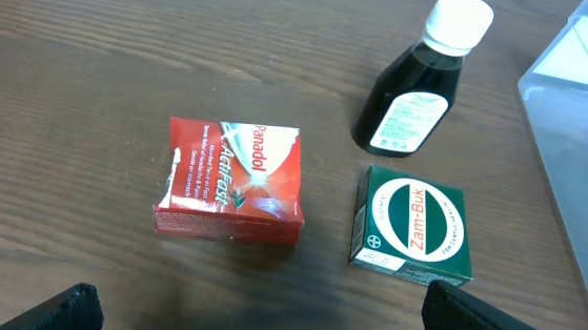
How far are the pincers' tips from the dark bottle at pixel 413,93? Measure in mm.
Around 175 millimetres, I'd say.
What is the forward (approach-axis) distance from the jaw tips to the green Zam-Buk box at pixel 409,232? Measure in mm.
94 millimetres from the fingertips.
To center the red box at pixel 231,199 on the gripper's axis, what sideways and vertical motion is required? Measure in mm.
Move 12 millimetres left and 22 millimetres down.
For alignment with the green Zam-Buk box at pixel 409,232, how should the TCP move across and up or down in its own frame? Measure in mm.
You'd move 91 millimetres right and 43 millimetres down.
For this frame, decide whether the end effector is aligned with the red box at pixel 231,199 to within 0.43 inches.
no
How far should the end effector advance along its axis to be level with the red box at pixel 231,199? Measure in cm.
9.6 centimetres forward.
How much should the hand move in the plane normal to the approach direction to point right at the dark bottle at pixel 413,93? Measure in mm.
Move 99 millimetres right and 28 millimetres up.
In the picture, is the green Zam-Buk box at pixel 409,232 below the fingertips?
No.
